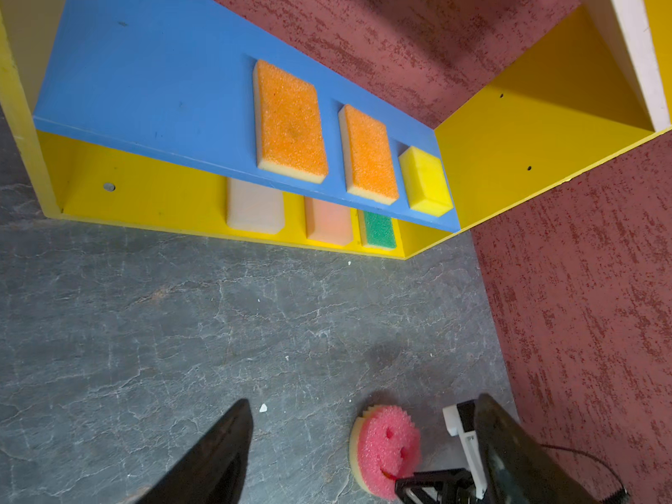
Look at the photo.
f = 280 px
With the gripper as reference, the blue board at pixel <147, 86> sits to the left.
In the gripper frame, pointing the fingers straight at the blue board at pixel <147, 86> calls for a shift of 0.176 meters left and 0.096 meters up.
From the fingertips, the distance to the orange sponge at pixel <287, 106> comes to 0.292 meters.
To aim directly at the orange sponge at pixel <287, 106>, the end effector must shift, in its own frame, up.
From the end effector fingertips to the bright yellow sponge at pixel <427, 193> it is 0.338 meters.
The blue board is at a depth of 0.234 meters.
